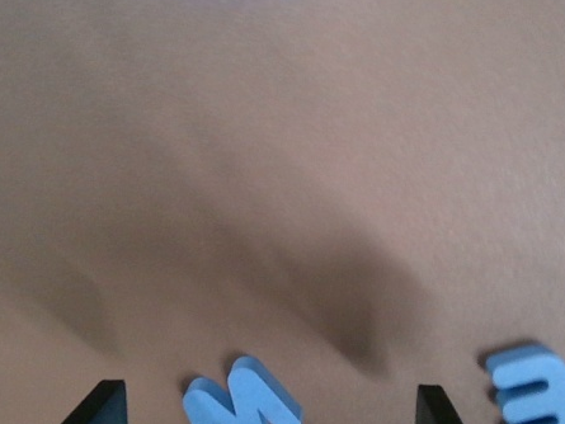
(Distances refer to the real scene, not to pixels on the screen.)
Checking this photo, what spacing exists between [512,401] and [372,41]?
12.6 centimetres

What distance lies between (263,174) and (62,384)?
112 mm

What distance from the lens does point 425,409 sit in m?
0.134

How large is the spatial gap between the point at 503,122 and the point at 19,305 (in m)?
0.177

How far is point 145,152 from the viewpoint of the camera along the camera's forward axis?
0.163 metres

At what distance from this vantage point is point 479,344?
16.3cm

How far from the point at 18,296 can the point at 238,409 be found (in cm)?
8.9

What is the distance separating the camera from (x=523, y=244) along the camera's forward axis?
0.503 feet

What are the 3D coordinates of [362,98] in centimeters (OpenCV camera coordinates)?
(2.5, -3.5, 15.0)

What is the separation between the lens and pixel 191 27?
152 millimetres

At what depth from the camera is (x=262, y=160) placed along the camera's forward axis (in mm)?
159

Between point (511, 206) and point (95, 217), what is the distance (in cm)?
13.7

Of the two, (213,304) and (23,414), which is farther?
(23,414)

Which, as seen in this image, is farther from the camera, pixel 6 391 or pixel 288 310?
pixel 6 391

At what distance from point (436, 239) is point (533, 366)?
0.053m

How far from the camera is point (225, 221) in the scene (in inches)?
6.48

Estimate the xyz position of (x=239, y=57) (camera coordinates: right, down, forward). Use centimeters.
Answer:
(-1.3, -4.7, 15.3)

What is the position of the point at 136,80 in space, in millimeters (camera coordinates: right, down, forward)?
(-46, -42, 158)

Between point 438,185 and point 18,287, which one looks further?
point 18,287

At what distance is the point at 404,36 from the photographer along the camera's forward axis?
0.145 m

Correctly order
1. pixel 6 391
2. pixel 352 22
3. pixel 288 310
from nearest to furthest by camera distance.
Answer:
pixel 352 22 → pixel 288 310 → pixel 6 391

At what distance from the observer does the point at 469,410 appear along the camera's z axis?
168 mm

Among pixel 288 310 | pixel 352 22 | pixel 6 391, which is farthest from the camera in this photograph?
pixel 6 391
